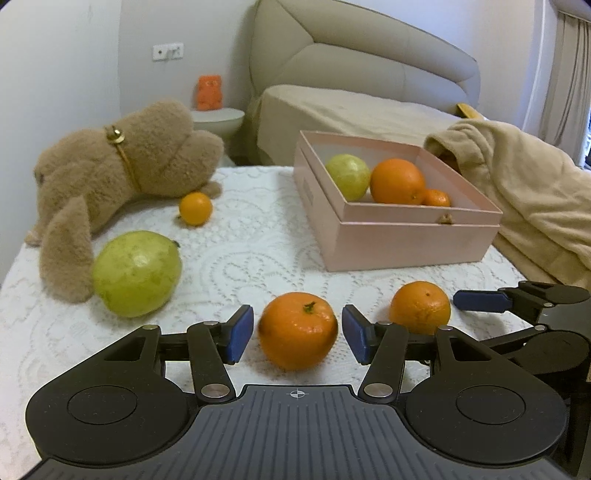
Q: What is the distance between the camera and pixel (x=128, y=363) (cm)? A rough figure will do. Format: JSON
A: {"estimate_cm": 6}
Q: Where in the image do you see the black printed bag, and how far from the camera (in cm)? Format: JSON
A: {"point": null, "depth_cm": null}
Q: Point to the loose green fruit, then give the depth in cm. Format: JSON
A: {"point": [136, 273], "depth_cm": 15}
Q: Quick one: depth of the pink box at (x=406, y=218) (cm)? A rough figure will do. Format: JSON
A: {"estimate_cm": 22}
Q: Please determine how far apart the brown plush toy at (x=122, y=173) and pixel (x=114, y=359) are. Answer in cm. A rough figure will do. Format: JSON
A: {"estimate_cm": 22}
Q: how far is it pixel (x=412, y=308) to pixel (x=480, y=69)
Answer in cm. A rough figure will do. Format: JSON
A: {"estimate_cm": 250}
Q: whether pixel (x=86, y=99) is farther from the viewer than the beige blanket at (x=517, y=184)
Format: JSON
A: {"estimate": true}
